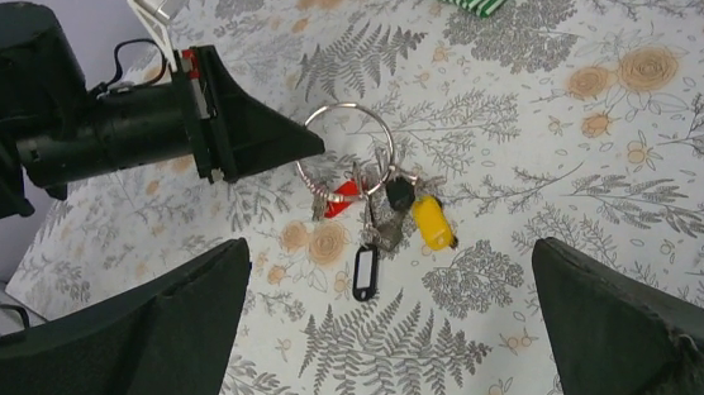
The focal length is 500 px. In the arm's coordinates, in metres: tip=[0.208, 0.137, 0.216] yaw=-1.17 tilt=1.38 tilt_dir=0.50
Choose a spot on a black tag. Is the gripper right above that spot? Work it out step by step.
Black tag: pixel (366, 266)
Spot straight below the gripper: (554, 352)
Gap right in the picture: about -0.138 m
Gap up in the picture: about 0.078 m
Picture right, in the arm's axes = (cos(yaw), sin(yaw)) = (cos(-1.17), sin(-1.17)) = (0.390, -0.921)
Picture up, in the arm's axes = (-sin(yaw), cos(yaw)) = (0.921, 0.390)
Move = gap right * picture right + gap up * picture up = -0.138 * (0.390, -0.921) + 0.078 * (0.921, 0.390) = (0.018, 0.158) m
Target = tip + move = (0.208, 0.137) + (0.018, 0.158) = (0.226, 0.295) m
Length of the move = sqrt(0.018^2 + 0.158^2) = 0.159 m
Lined up (within 0.02 m)? 0.159 >= 0.02, so no
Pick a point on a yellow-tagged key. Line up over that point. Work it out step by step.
Yellow-tagged key: pixel (428, 213)
Spot straight below the gripper: (554, 352)
Gap right in the picture: about -0.078 m
Gap up in the picture: about 0.108 m
Picture right, in the arm's axes = (cos(yaw), sin(yaw)) = (cos(-1.17), sin(-1.17)) = (0.390, -0.921)
Picture up, in the arm's axes = (-sin(yaw), cos(yaw)) = (0.921, 0.390)
Move = gap right * picture right + gap up * picture up = -0.078 * (0.390, -0.921) + 0.108 * (0.921, 0.390) = (0.069, 0.114) m
Target = tip + move = (0.208, 0.137) + (0.069, 0.114) = (0.277, 0.251) m
Length of the move = sqrt(0.069^2 + 0.114^2) = 0.133 m
Lined up already (within 0.02 m)? 0.133 >= 0.02, so no
